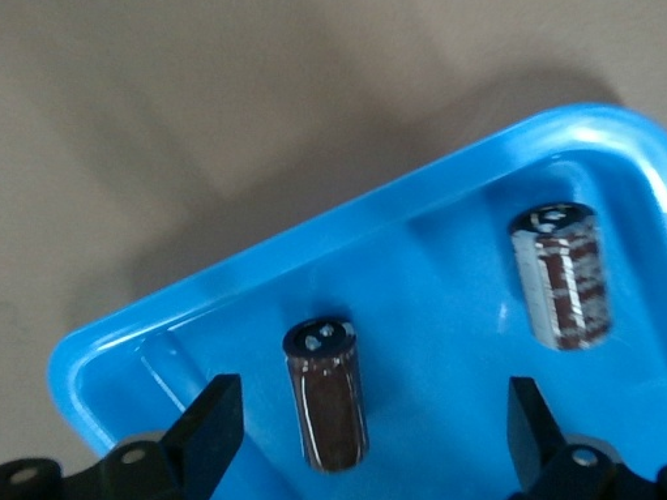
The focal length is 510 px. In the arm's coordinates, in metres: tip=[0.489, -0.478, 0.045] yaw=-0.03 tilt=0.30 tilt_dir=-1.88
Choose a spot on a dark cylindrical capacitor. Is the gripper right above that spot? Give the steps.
Dark cylindrical capacitor: pixel (321, 360)
Spot straight below the gripper: (391, 322)
Error right in the image ~ -0.024 m
Error up in the image ~ -0.003 m
Image right, in the arm's axes = (cos(yaw), sin(yaw)) = (cos(-0.03), sin(-0.03)) = (1.000, -0.030)
Image up, in the arm's axes = (-sin(yaw), cos(yaw)) = (0.030, 1.000)
Move = error right * image right + error up * image up = -0.024 * (1.000, -0.030) + (-0.003) * (0.030, 1.000) = (-0.024, -0.002) m
Target = tip + move = (0.489, -0.478) + (-0.024, -0.002) = (0.465, -0.480) m
Length of the move = sqrt((-0.024)**2 + (-0.002)**2) = 0.024 m
Lined up (within 0.02 m)? 0.024 >= 0.02, so no
